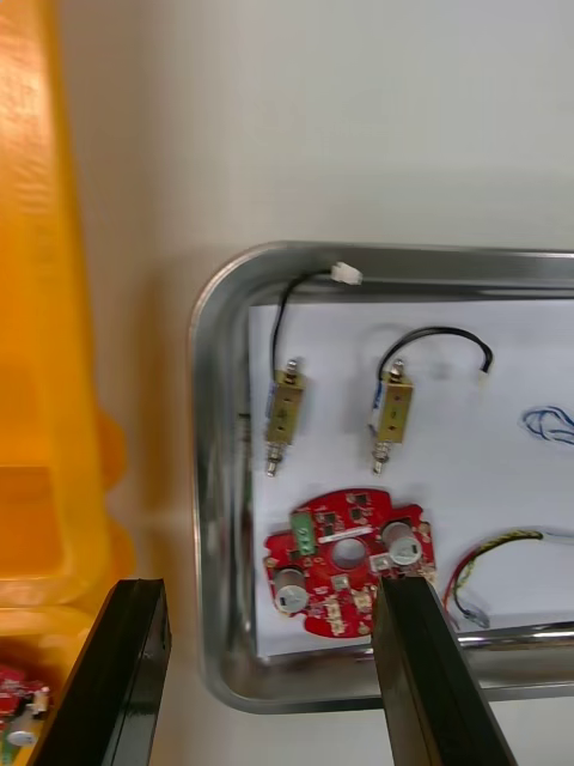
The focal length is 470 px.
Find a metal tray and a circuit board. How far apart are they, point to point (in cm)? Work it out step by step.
Metal tray: pixel (218, 330), depth ~ 18.3 cm
Circuit board: pixel (331, 563), depth ~ 25.1 cm
Gap in the image plane ~ 12.9 cm
Depth gap = 25.1 - 18.3 = 6.8 cm
Total distance = sqrt(gap in the image plane**2 + depth gap**2) = sqrt(12.9**2 + 6.8**2) = 14.6 cm
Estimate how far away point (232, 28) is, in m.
0.17
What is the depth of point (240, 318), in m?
0.20
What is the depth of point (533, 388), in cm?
23.5
